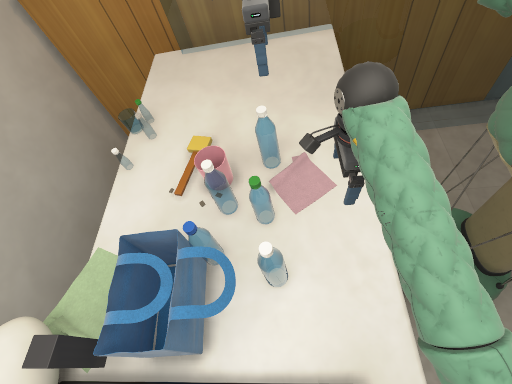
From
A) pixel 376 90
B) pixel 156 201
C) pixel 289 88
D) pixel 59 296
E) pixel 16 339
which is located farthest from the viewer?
pixel 59 296

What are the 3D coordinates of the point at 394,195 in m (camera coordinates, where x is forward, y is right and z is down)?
(0.351, 0.174, 0.004)

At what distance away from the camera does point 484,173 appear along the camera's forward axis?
5.882 ft

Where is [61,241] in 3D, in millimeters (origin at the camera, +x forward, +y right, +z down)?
(1724, -1199, 305)

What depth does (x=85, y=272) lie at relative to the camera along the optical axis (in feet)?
3.11

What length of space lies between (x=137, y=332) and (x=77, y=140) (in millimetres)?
1670

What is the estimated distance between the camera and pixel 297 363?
2.319ft

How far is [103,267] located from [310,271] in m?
0.69

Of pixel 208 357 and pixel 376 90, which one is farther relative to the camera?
pixel 208 357

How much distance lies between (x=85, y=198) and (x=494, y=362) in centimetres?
219.9

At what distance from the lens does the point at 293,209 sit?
0.93 m

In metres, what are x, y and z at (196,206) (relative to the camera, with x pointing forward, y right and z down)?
(1.008, -0.215, 0.052)

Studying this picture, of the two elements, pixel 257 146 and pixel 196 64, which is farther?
pixel 196 64

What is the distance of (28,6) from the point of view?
5.068 feet

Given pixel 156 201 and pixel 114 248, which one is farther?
pixel 156 201

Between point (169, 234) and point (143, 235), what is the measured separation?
66 millimetres

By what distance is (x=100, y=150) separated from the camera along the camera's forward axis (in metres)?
2.15

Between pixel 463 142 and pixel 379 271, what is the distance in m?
1.68

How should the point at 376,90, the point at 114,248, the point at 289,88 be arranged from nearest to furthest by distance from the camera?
the point at 376,90 → the point at 114,248 → the point at 289,88

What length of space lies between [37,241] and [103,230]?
2.856 feet

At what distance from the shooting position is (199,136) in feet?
3.79

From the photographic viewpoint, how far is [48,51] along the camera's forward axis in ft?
5.76

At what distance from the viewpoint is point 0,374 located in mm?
638
